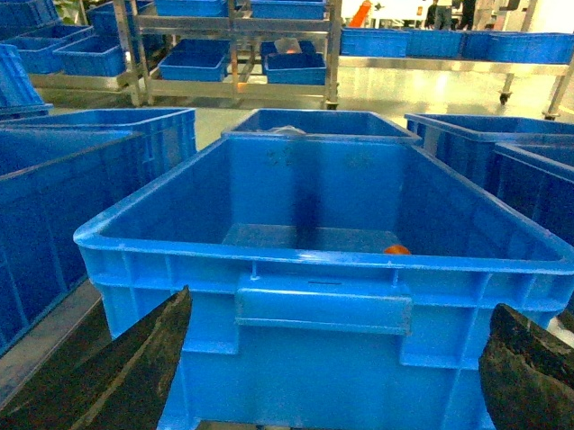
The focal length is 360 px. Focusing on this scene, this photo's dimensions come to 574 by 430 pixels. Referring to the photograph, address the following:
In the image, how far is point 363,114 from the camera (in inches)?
40.88

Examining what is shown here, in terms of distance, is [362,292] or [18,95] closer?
[362,292]

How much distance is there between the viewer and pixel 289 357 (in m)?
0.241

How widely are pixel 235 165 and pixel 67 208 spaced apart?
0.861 feet

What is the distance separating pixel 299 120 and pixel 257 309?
88.4 cm

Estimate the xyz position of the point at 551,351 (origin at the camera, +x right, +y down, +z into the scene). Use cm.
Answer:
(5.6, 2.9, 7.5)

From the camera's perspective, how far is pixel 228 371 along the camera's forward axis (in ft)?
0.824

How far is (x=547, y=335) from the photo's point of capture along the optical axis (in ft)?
0.269

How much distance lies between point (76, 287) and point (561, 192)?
628 mm

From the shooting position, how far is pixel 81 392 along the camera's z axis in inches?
2.59

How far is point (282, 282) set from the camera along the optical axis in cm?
21.1

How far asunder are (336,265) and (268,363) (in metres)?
0.092

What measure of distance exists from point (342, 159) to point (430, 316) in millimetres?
413

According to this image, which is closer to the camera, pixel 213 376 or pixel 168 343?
pixel 168 343

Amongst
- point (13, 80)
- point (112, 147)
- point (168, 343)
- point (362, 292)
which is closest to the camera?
point (168, 343)

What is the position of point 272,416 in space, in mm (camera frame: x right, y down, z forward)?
(-11, 152, 268)

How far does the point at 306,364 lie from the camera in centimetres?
24.2

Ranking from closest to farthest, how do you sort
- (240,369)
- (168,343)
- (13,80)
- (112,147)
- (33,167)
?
(168,343) < (240,369) < (33,167) < (112,147) < (13,80)

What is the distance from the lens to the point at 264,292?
0.682ft

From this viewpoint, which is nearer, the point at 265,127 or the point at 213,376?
the point at 213,376

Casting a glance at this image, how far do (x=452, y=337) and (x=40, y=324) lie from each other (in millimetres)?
383

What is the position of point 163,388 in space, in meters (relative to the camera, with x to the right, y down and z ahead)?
(-0.030, 0.042, 0.087)

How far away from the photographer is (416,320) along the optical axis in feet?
0.731
